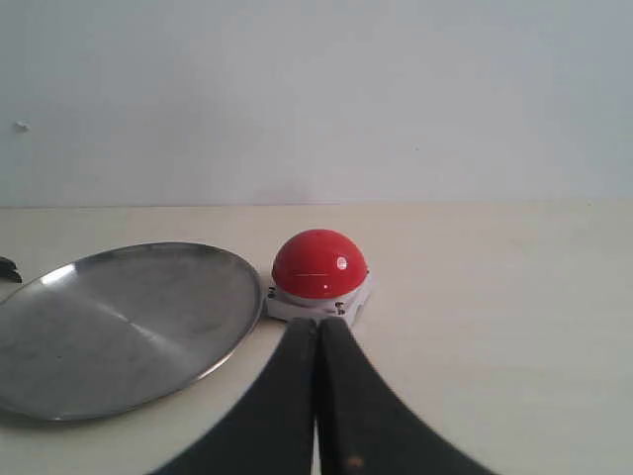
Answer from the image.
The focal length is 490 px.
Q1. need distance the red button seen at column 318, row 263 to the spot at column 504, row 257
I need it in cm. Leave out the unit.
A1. 24.5

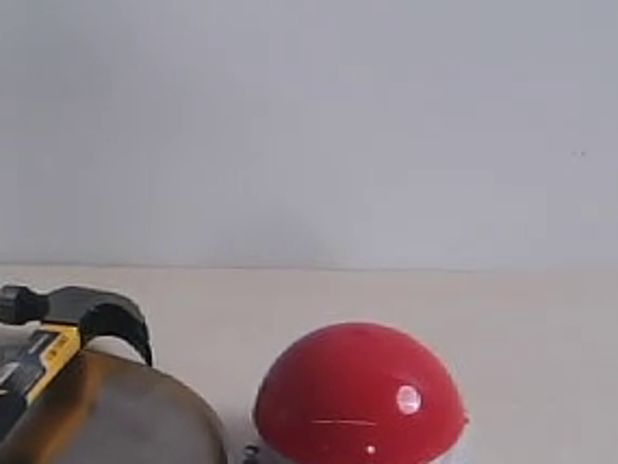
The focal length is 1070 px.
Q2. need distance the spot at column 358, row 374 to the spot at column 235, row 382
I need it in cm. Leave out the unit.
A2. 15.1

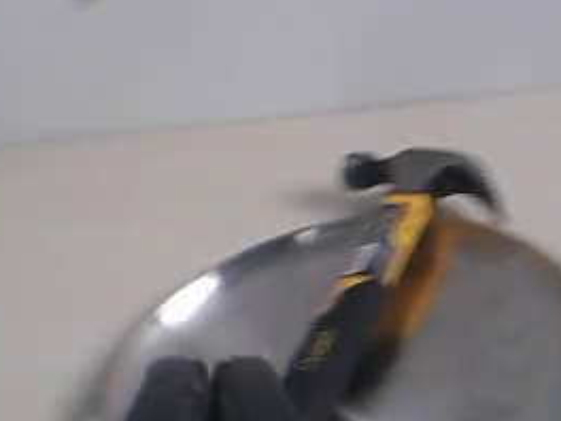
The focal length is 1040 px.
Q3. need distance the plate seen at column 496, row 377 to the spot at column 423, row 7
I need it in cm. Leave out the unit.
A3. 29.0

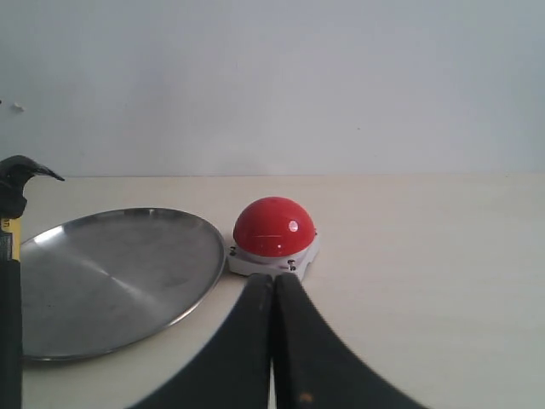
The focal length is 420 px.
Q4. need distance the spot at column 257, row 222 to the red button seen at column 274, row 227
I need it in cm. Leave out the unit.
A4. 1.9

